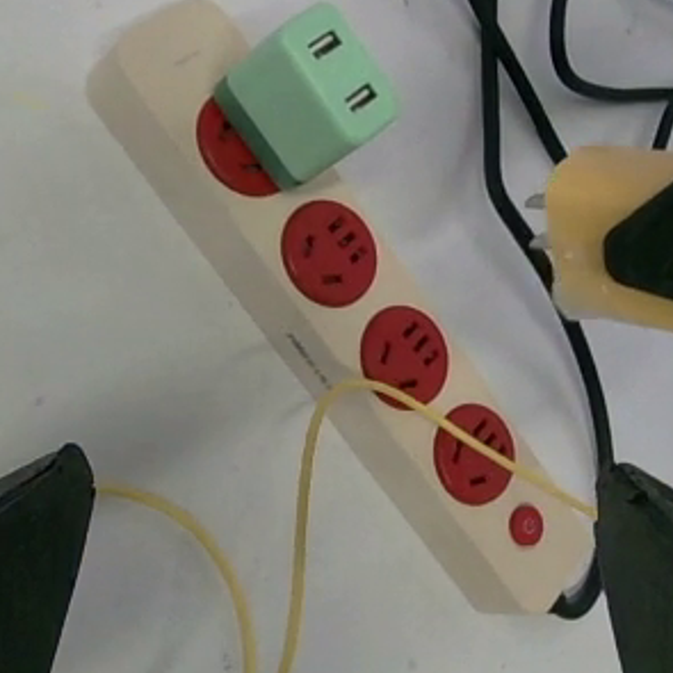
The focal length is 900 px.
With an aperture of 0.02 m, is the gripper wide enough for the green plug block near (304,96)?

no

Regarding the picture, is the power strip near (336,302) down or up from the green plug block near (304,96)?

down

